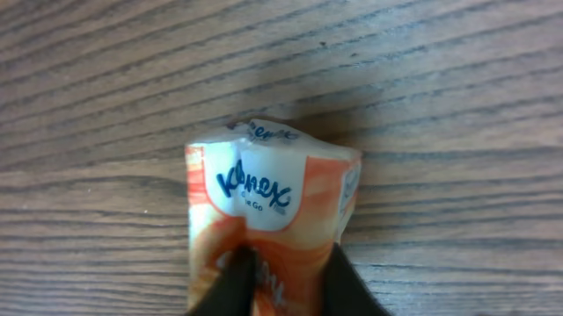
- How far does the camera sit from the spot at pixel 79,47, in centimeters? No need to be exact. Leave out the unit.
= 11
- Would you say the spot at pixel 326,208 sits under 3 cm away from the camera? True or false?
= false
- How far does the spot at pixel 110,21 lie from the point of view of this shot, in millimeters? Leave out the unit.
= 104
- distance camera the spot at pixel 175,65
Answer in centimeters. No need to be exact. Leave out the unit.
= 10
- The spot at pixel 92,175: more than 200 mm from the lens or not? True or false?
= false
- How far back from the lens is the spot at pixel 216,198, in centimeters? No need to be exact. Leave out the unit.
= 8
